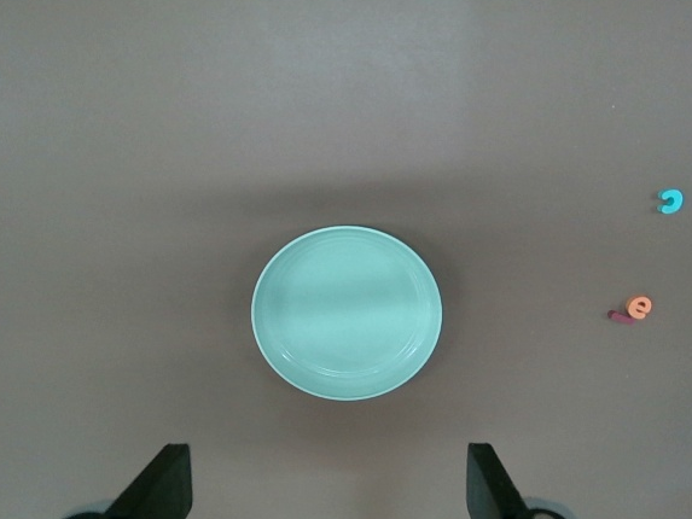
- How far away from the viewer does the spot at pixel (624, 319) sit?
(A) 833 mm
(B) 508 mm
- B
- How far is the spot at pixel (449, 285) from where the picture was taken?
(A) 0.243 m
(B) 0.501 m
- B
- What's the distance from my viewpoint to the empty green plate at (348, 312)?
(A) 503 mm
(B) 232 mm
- A
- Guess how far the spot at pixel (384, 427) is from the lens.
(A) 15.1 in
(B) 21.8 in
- B
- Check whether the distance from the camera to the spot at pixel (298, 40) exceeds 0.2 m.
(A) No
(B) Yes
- B
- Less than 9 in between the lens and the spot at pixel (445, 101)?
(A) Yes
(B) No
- B
